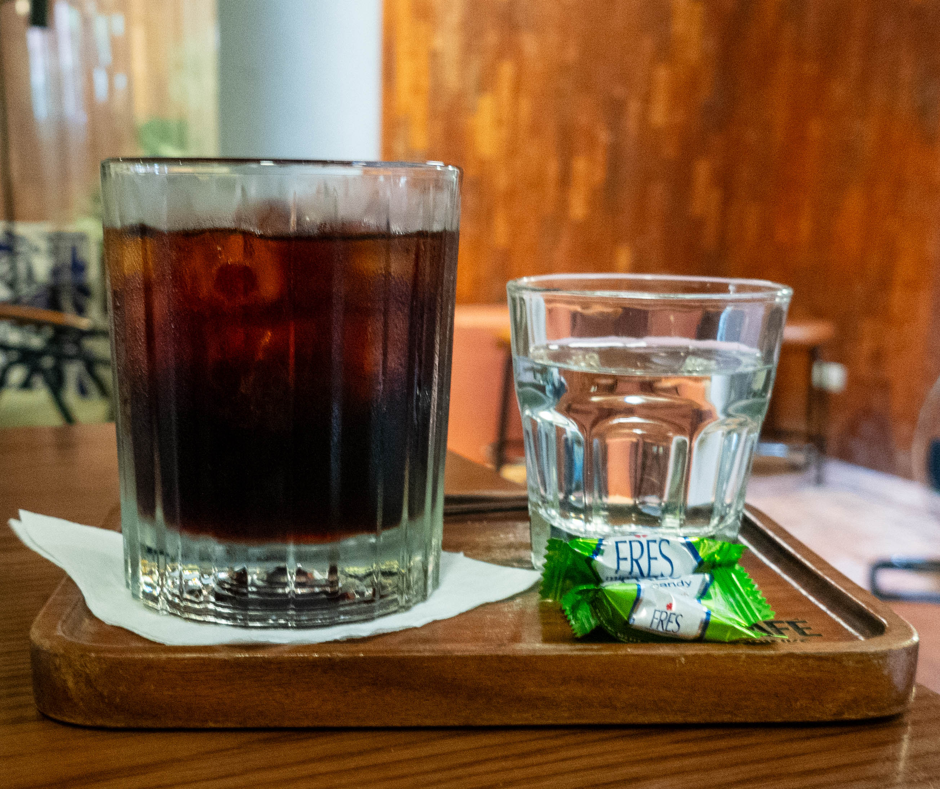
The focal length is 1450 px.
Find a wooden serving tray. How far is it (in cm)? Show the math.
Position in the image: (498, 660)
Edge pixels: (38, 680), (913, 647)
Size in the image = sqrt((913 - 38)^2 + (680 - 647)^2) = 876 px
Physical size: about 18.7 cm
Depth = focal length * physical size / size in the image = 1450 * 18.7 / 876 = 31.0 cm
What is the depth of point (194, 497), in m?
0.329
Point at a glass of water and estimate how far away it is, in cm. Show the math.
Position in the image: (640, 400)
Edge pixels: (539, 567), (708, 279)
Size in the image = sqrt((708 - 539)^2 + (567 - 279)^2) = 334 px
Physical size: about 8.9 cm
Depth = focal length * physical size / size in the image = 1450 * 8.9 / 334 = 38.6 cm
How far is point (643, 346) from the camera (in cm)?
37.8
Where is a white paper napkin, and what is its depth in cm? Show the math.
Position in the image: (133, 615)
Edge pixels: (25, 544), (524, 589)
Size in the image = sqrt((524 - 25)^2 + (589 - 544)^2) = 501 px
Physical size: about 12.1 cm
Depth = focal length * physical size / size in the image = 1450 * 12.1 / 501 = 35.0 cm
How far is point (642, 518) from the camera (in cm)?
38.7
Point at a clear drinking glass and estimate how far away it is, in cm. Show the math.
Position in the image: (282, 381)
Edge pixels: (278, 163), (286, 625)
Size in the image = sqrt((286 - 278)^2 + (625 - 163)^2) = 462 px
Physical size: about 10.5 cm
Depth = focal length * physical size / size in the image = 1450 * 10.5 / 462 = 33.0 cm
